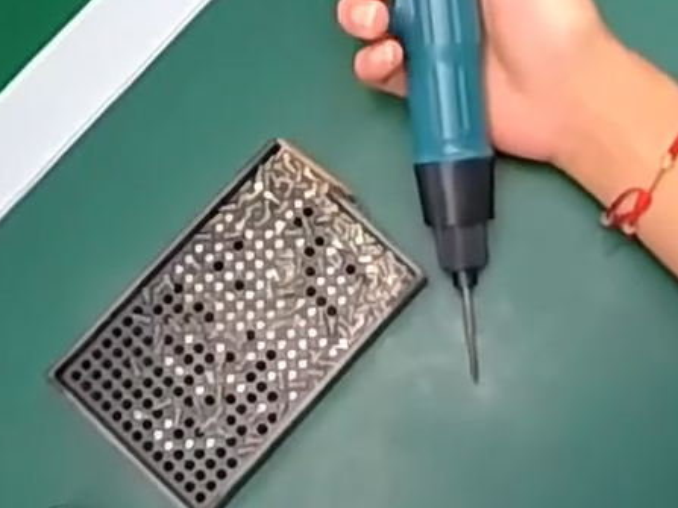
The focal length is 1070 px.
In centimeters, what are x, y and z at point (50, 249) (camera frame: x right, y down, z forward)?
(-13.0, -0.2, 49.9)

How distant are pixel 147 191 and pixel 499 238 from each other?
163 millimetres

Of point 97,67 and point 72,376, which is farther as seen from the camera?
point 97,67

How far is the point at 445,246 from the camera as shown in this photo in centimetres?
44.3

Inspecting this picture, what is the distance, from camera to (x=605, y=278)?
452 mm

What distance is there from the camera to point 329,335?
17.78 inches

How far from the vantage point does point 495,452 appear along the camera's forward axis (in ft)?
1.497

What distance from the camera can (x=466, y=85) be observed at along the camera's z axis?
43.1 centimetres

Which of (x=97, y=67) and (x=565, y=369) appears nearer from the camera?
(x=565, y=369)

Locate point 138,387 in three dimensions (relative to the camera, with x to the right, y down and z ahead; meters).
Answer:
(-0.083, 0.055, 0.456)

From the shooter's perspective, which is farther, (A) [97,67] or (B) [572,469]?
(A) [97,67]

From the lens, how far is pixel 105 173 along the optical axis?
19.66 inches

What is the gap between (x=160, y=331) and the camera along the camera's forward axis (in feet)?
1.504

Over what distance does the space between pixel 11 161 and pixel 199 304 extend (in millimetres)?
116

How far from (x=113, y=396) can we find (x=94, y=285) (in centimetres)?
6.4

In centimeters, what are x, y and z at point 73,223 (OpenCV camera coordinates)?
(-12.1, -1.4, 50.0)

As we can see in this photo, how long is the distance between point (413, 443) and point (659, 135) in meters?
0.165

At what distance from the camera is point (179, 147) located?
49.6 centimetres

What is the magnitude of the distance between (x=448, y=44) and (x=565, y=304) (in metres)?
0.123

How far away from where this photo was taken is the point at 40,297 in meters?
0.498

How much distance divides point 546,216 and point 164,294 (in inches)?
6.57
